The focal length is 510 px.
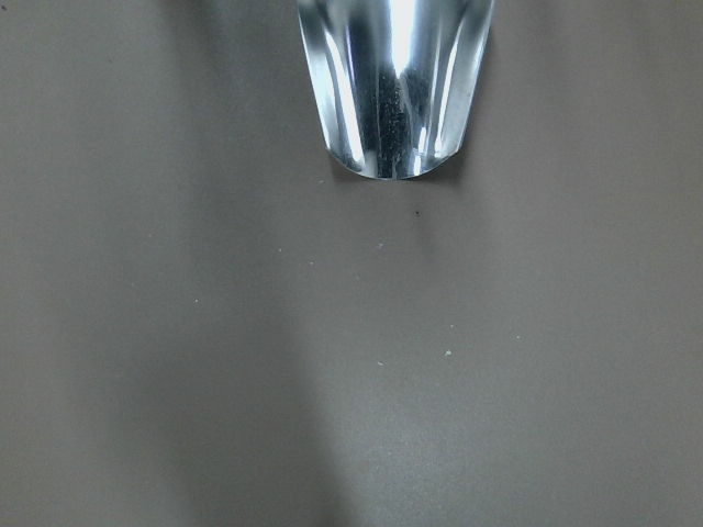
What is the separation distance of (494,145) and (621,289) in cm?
10.6

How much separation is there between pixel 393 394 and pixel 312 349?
0.171 feet

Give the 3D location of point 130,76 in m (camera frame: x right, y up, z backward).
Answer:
(-0.122, 0.102, -0.277)

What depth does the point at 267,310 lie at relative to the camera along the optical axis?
0.930 feet

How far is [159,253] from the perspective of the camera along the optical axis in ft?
0.93

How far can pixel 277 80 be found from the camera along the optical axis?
277 millimetres

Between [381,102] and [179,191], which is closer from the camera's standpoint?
[381,102]

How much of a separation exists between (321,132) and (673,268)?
0.21m

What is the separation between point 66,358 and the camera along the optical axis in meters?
0.29

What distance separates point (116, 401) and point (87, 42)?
0.20 meters

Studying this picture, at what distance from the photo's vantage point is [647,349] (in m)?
0.28

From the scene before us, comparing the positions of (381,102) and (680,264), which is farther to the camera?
(680,264)

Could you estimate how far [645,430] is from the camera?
28.5 centimetres

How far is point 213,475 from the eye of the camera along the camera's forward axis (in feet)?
0.95

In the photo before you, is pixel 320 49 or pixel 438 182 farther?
pixel 438 182

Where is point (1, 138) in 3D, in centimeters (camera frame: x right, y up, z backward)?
(-19.4, 6.8, -28.0)

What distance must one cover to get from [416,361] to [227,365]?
0.11 metres

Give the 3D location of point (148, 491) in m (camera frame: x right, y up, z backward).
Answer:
(-0.116, -0.131, -0.289)

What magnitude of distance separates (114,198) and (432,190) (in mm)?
175

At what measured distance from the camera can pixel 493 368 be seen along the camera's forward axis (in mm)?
283

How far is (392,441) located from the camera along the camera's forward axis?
0.29m
